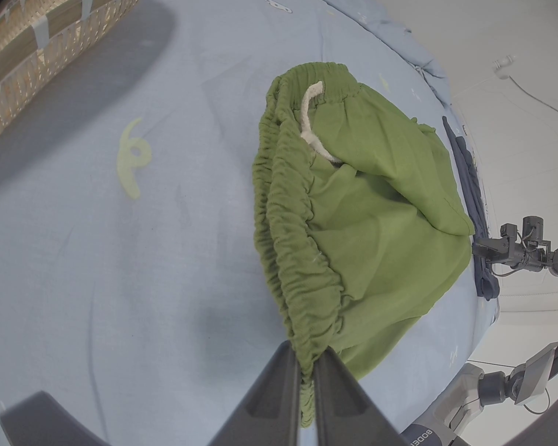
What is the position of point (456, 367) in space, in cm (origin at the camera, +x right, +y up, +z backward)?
(36.0, -29.4, -21.9)

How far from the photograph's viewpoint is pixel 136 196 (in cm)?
9.7

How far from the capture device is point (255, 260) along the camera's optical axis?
0.117 m

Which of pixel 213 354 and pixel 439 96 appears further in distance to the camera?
pixel 439 96

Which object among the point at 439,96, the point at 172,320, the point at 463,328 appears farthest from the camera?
the point at 439,96

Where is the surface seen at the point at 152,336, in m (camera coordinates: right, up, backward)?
(-0.071, -0.058, -0.083)

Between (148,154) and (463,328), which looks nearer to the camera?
(148,154)

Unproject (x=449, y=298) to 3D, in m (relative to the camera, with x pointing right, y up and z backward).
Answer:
(0.288, -0.123, -0.230)

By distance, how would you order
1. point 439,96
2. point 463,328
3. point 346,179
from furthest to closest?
1. point 439,96
2. point 463,328
3. point 346,179

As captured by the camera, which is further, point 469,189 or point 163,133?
point 469,189

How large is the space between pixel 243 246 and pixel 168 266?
44mm

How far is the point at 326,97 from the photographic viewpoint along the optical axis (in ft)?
0.424

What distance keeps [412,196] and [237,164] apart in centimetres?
14.8

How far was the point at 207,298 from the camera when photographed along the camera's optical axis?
101 millimetres

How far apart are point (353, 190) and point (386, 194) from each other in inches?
1.46

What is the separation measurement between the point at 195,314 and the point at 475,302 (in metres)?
0.617

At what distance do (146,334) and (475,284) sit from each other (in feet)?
2.123

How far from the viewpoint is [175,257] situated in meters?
0.100

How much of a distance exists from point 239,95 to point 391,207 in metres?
0.157

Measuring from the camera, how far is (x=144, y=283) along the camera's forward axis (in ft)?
0.293

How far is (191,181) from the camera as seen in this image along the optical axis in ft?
0.371

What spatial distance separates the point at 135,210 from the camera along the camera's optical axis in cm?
9.6

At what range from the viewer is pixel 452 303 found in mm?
232
